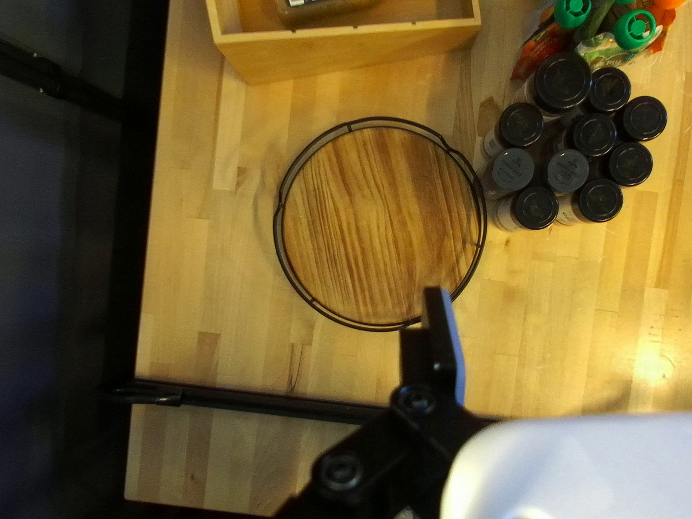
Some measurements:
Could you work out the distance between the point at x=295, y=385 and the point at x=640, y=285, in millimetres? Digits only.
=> 437
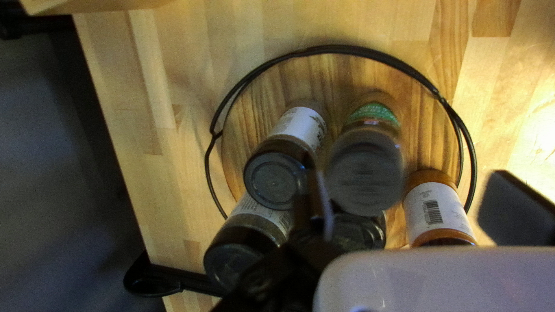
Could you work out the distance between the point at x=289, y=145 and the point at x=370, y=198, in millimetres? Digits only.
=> 58
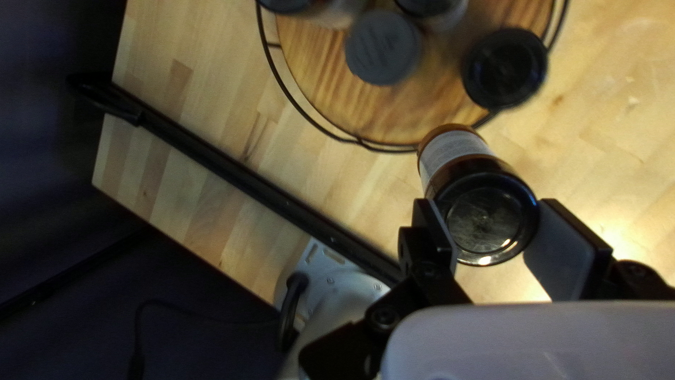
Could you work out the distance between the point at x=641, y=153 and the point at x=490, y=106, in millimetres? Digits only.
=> 195
